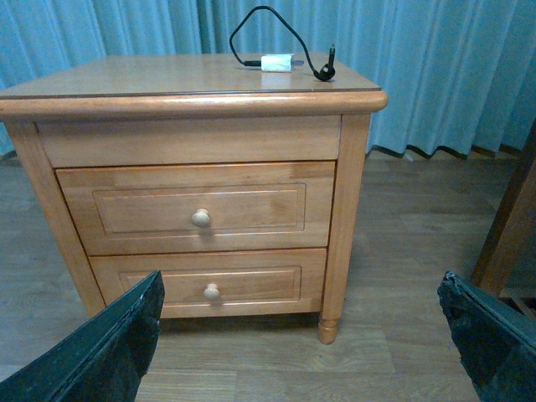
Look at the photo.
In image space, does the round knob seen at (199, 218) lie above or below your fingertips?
Above.

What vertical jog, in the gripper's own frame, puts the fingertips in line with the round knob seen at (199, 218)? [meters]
Down 0.184 meters.

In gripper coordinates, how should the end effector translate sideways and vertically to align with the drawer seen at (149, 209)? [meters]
Left 0.182 meters and down 0.179 meters.

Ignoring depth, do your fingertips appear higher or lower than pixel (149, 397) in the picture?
Higher.

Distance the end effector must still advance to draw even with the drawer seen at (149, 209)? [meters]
Roughly 0.340 meters.

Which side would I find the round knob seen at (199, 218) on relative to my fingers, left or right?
Left.

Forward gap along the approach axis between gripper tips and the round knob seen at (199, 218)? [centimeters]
Roughly 32.5 centimeters.

